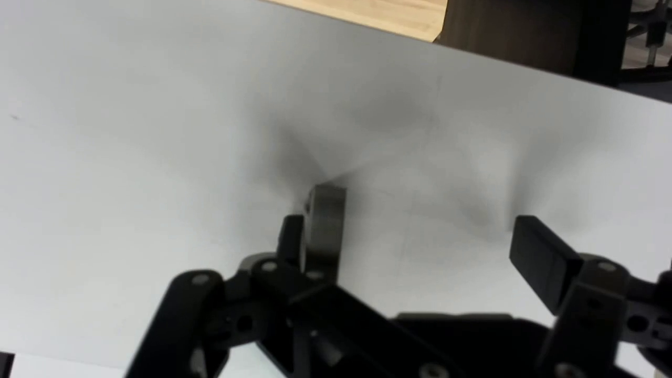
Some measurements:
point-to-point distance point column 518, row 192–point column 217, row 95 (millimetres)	139
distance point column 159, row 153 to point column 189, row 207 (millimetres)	27
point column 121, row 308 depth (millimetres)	178
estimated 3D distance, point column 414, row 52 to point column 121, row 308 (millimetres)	174
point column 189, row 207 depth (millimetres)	171
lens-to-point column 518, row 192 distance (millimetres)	175
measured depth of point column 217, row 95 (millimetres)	163
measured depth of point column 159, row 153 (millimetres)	167
